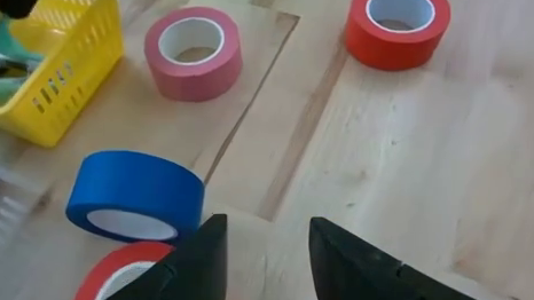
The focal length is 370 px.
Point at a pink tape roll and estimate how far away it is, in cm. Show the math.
Pixel: (199, 26)
Endpoints: (147, 60), (240, 49)
Apparent size = √((240 - 147)² + (60 - 49)²) = 94 px
Real size ≈ 5.8 cm
Depth = focal length · real size / apparent size = 370 · 5.8 / 94 = 22.8 cm
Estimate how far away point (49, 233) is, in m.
0.207
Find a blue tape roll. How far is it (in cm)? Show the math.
Pixel: (135, 202)
Endpoints: (76, 183), (200, 214)
Apparent size = √((200 - 76)² + (214 - 183)²) = 128 px
Real size ≈ 5.5 cm
Depth = focal length · real size / apparent size = 370 · 5.5 / 128 = 15.9 cm
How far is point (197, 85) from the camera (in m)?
0.229
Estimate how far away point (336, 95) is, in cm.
23.6
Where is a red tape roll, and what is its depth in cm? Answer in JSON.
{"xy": [400, 8], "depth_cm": 24.8}
